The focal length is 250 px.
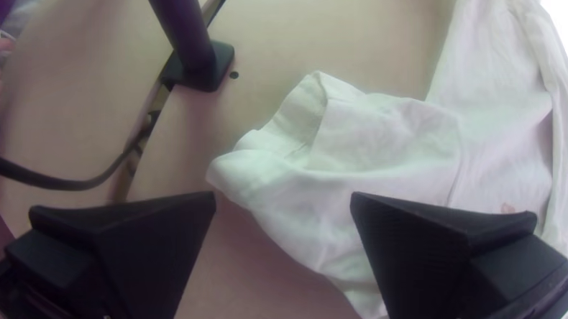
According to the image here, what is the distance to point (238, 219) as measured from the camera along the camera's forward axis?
16.4 cm

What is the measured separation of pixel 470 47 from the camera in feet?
0.655

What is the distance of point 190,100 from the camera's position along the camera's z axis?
0.179 meters

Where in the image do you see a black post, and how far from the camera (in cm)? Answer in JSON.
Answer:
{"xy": [194, 56], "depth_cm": 15.6}

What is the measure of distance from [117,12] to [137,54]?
0.089 m

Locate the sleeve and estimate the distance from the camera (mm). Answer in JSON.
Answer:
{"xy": [371, 135], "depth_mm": 137}

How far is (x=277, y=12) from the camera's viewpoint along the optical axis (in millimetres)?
201

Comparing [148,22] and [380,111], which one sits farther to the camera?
[148,22]

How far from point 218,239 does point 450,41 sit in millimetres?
287

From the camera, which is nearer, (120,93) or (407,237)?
(407,237)

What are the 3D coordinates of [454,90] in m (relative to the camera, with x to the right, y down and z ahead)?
(0.167, -0.063, 0.192)

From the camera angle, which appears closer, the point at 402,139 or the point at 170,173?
the point at 402,139

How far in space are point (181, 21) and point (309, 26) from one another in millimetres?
123

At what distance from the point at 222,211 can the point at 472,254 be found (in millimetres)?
150

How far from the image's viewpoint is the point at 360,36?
0.200 m

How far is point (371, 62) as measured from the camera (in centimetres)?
19.4

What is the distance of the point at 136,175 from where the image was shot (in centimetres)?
16.5

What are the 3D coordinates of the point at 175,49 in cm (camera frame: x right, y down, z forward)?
(-7.5, -7.4, 14.5)

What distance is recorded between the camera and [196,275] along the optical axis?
154 mm
